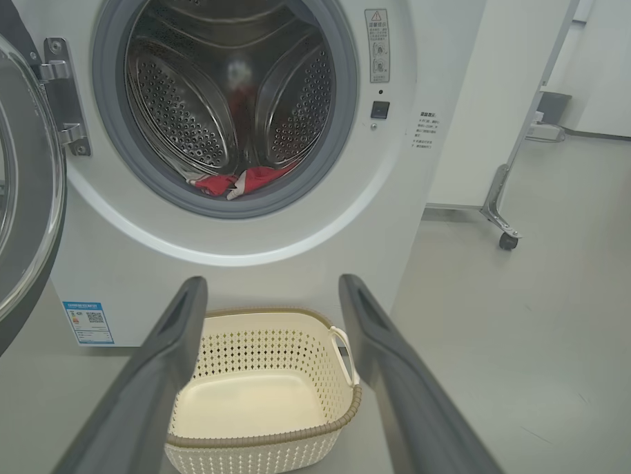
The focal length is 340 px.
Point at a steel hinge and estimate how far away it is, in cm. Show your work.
Location: (56, 71)
Edges: (48, 38), (74, 155)
Size in pixels = sqrt((74 - 48)^2 + (155 - 38)^2) = 120 px
Actual size: about 14.1 cm
Distance from the camera = focal length * actual size / size in pixels = 340 * 14.1 / 120 = 40.0 cm
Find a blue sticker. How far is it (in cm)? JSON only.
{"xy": [87, 316], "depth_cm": 60.1}
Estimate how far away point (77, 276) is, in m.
0.556
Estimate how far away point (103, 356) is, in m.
0.660
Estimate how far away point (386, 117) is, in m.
0.434
